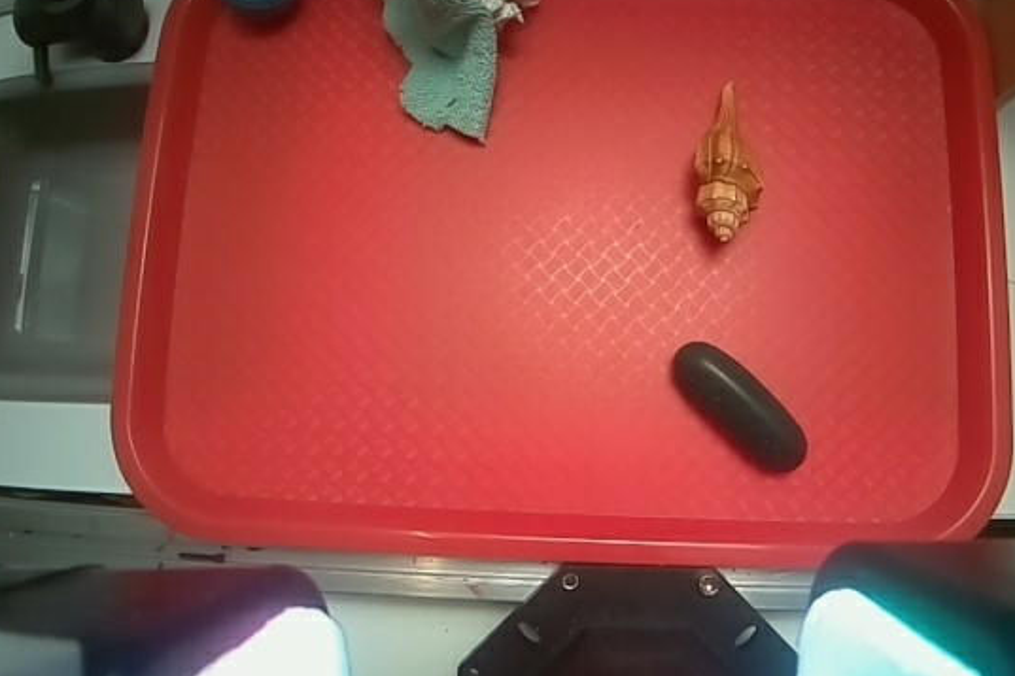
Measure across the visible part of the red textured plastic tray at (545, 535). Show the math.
True size ≈ 41.1 cm
Edge pixels: (133, 227), (1003, 264)
Size in the image = √((1003 − 133)² + (264 − 227)²) = 871 px
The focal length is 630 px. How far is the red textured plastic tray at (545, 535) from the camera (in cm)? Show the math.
Depth = focal length × true size ÷ size in the image = 630 × 41.1 ÷ 871 = 29.7 cm
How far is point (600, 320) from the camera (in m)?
0.29
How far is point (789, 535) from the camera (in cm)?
27.3
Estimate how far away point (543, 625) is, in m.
0.27
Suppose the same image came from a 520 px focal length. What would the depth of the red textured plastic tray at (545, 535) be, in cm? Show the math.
Depth = focal length × true size ÷ size in the image = 520 × 41.1 ÷ 871 = 24.5 cm
